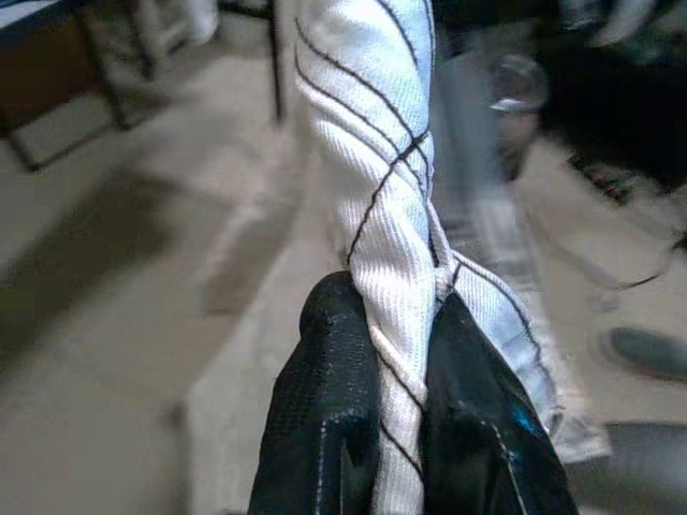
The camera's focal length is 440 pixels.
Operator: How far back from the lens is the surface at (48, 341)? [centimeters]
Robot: 92.3cm
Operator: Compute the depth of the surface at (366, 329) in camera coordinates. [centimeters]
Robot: 6.8cm
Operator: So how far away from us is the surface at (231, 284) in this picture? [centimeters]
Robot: 102.2cm
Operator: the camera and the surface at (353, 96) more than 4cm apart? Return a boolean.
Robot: True
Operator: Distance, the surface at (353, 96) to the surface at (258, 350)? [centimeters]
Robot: 91.4cm
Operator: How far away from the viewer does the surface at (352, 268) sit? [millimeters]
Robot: 74mm
